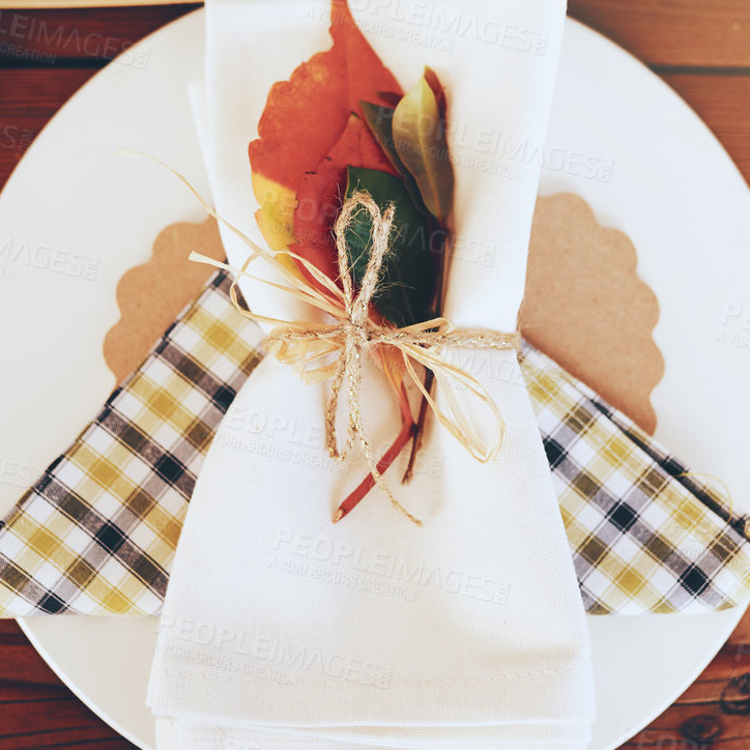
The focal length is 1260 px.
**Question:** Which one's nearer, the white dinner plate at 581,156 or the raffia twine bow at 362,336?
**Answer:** the raffia twine bow

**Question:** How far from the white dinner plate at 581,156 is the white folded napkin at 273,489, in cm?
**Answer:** about 14.3cm

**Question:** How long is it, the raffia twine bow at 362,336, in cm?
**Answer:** about 12.5cm

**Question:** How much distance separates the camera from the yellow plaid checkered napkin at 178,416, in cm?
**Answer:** about 36.8cm

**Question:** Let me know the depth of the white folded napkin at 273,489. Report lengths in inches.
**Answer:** about 13.0in

